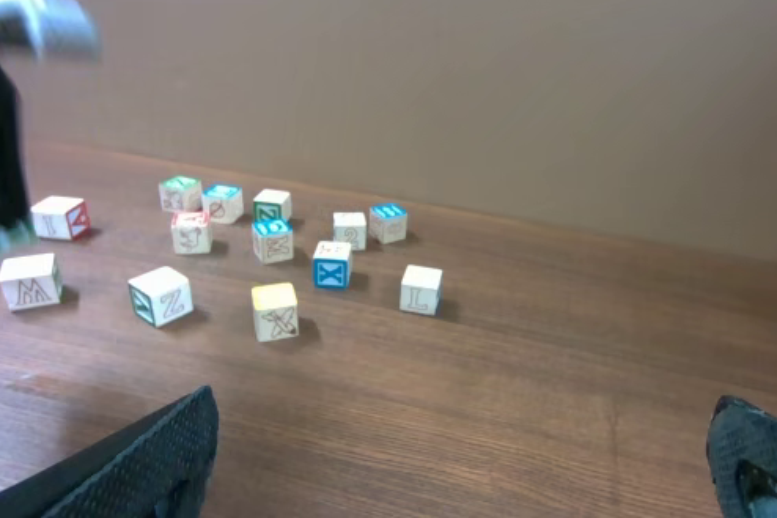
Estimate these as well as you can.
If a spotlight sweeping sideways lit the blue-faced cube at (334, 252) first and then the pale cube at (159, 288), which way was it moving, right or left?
left
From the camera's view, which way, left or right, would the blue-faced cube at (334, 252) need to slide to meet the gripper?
right
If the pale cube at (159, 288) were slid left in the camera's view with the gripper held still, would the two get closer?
no
